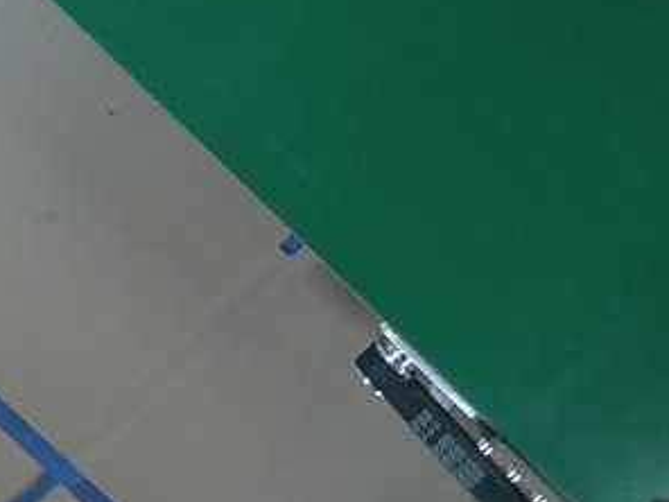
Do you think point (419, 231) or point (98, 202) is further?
point (98, 202)

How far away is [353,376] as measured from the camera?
1.485 ft

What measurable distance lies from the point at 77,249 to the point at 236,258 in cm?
6.6

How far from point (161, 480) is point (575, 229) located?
0.215 metres

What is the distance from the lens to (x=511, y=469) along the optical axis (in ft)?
1.287

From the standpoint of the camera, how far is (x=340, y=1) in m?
0.339

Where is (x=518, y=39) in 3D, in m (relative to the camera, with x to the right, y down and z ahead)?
(0.061, -0.070, 0.345)

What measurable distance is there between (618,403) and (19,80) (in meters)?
0.259

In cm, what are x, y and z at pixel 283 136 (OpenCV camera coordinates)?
(-1.7, -3.8, 35.0)

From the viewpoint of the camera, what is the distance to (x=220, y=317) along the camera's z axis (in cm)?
44.3

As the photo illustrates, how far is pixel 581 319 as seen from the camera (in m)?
0.373

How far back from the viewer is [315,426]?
458mm

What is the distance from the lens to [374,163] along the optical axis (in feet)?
1.162

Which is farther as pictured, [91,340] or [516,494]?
[91,340]

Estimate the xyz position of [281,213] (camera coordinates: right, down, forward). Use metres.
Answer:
(-0.018, -0.013, 0.357)

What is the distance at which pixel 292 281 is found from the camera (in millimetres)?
440

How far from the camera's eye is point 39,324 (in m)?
0.442

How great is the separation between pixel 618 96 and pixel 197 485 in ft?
0.802

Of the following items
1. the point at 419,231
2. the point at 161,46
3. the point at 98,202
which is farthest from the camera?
the point at 98,202

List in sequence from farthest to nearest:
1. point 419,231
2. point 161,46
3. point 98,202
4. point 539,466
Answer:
1. point 98,202
2. point 539,466
3. point 419,231
4. point 161,46

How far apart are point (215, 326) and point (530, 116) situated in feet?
0.546

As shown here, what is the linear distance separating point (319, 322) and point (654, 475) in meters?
0.140
